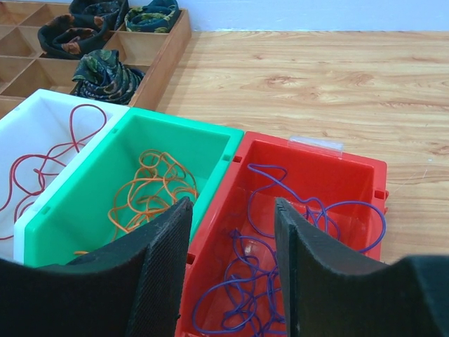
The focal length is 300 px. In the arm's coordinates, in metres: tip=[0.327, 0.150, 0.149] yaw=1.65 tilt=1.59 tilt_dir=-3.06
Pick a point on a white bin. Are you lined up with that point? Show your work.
White bin: pixel (32, 129)
Spot straight below the gripper: (246, 283)
Offset right in the picture ≈ -0.229 m
Offset up in the picture ≈ 0.157 m
Picture right, in the arm's axes = (cos(yaw), sin(yaw)) = (cos(1.65), sin(1.65)) = (-0.079, 0.997)
Picture up, in the arm's axes = (-sin(yaw), cos(yaw)) = (-0.997, -0.079)
Move = offset right * picture right + offset up * picture up = -0.229 * (-0.079, 0.997) + 0.157 * (-0.997, -0.079) = (-0.138, -0.241) m
New position = tip + move = (0.327, 0.150) + (-0.138, -0.241) = (0.189, -0.091) m
Distance to move = sqrt((-0.138)^2 + (-0.241)^2) = 0.278 m
Lined up (within 0.02 m)? 0.278 >= 0.02, so no
